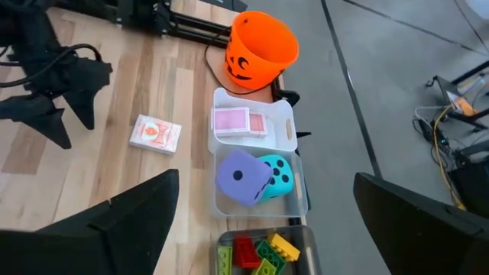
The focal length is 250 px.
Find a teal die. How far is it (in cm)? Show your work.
Position in the image: (280, 183)
Opposite edges: (276, 155), (276, 196)
Size in pixels = 196 - 155 = 41 px
Physical size ≈ 8.5 cm
Depth = focal length * physical size / size in pixels = 250 * 8.5 / 41 = 51.8 cm
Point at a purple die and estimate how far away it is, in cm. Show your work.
Position in the image: (243, 176)
Opposite edges: (220, 165), (264, 189)
Size in pixels = sqrt((264 - 220)^2 + (189 - 165)^2) = 50 px
Physical size ≈ 8.6 cm
Depth = focal length * physical size / size in pixels = 250 * 8.6 / 50 = 43.0 cm
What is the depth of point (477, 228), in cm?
6.1
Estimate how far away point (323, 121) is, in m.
2.07
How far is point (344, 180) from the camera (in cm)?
186.9
